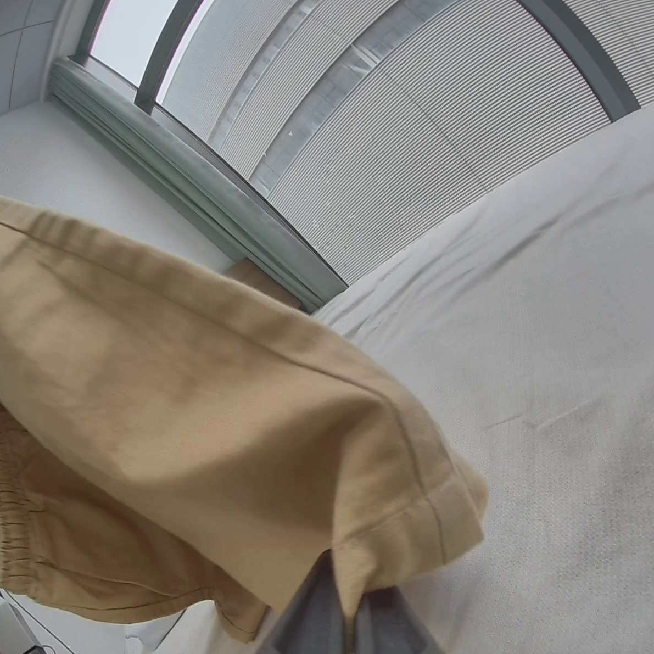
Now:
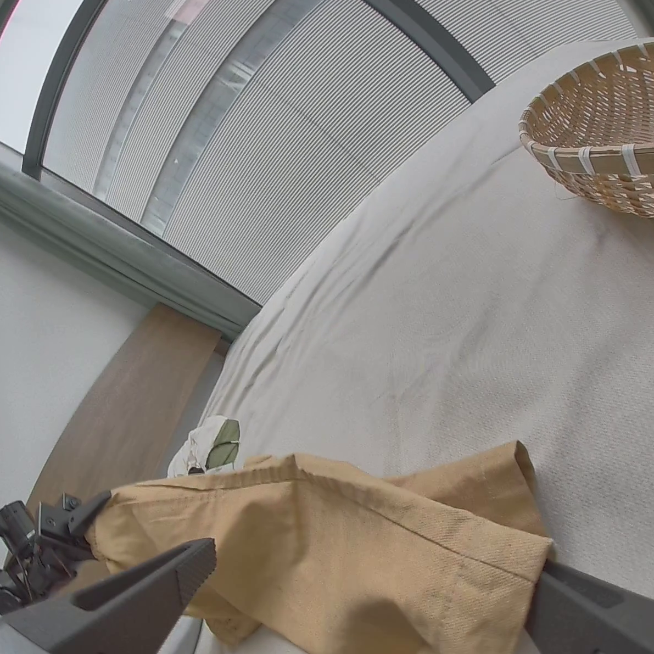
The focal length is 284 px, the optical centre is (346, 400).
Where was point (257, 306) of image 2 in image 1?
[344, 284]
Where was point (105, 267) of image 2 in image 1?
[200, 212]
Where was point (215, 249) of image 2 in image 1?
[315, 217]
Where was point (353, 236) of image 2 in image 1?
[471, 228]
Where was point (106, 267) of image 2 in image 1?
[201, 212]
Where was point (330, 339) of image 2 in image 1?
[433, 329]
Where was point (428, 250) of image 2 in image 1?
[585, 249]
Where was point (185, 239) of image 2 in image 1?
[286, 201]
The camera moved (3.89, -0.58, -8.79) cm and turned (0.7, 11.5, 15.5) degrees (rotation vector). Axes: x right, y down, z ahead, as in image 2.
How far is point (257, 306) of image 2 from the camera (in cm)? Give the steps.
Match in image 1: (344, 284)
Lens distortion: small
With the camera's turn undone = (344, 284) rotated by (-0.7, -11.5, -15.5) degrees = (255, 297)
Shift in y = 297 − 306 = -9 px, too small to triangulate
Estimated depth ≈ 139.3 cm
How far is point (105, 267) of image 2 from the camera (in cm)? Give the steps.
Match in image 1: (200, 212)
Lens distortion: too large to triangulate
Estimated depth ≈ 108.8 cm
